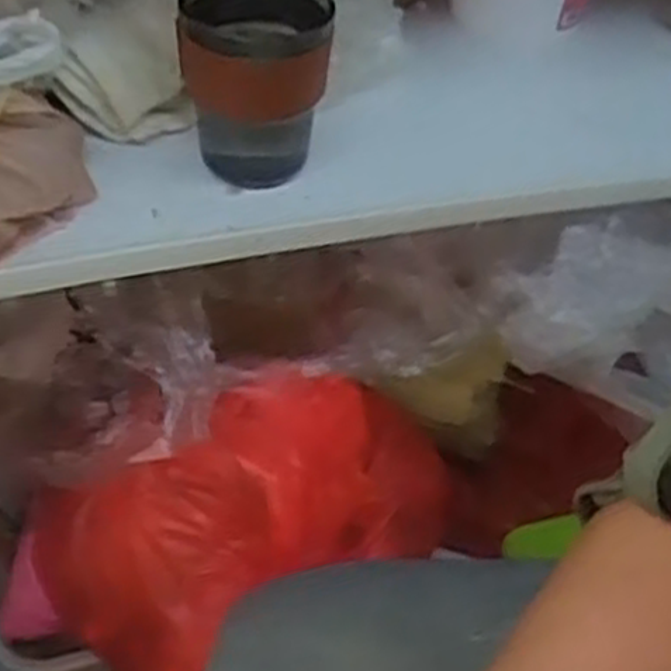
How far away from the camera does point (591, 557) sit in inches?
16.87

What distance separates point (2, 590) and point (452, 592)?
509mm

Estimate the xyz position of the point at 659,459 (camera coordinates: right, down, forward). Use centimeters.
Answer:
(11.9, 4.6, 39.4)

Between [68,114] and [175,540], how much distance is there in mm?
284

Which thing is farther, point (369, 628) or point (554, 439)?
point (554, 439)

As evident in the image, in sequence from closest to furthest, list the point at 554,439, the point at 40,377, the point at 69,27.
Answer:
the point at 69,27, the point at 40,377, the point at 554,439

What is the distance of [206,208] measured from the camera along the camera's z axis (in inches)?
25.19

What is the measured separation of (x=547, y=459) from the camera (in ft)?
3.25

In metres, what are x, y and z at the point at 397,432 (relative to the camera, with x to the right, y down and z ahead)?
(0.049, 0.077, 0.849)

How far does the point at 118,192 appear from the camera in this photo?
647 millimetres

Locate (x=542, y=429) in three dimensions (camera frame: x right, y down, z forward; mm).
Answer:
(190, 87, 985)

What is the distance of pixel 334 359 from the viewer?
31.06 inches

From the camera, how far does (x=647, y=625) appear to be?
0.41 meters

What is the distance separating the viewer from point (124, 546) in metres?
0.77

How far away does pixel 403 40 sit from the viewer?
2.439 ft

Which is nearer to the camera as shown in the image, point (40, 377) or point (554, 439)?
point (40, 377)

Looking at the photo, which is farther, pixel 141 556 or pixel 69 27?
pixel 141 556

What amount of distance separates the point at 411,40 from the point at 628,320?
24.5 centimetres

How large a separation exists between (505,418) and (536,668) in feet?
1.88

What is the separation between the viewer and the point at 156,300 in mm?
740

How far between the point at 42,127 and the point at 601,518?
39.0 centimetres

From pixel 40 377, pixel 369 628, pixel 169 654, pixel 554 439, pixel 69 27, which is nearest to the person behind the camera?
pixel 369 628

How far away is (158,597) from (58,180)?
291 millimetres
